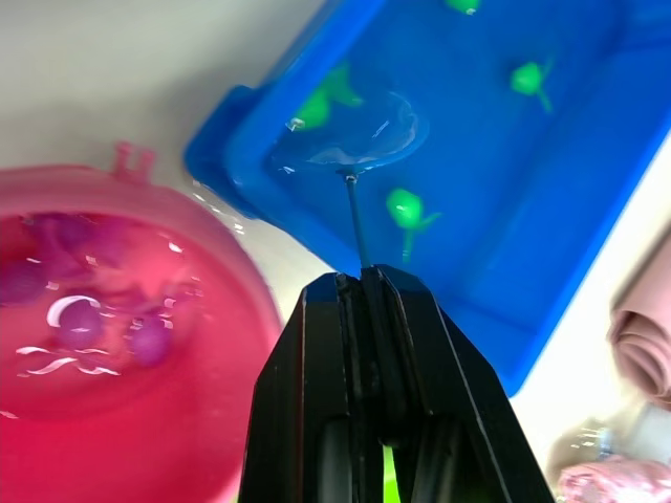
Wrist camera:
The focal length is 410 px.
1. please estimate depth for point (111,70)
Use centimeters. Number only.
16
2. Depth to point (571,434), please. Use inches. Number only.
16
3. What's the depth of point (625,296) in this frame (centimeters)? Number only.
40
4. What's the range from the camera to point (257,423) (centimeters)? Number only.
6
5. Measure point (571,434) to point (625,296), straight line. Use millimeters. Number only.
145
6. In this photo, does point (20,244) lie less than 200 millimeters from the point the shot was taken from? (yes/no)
yes
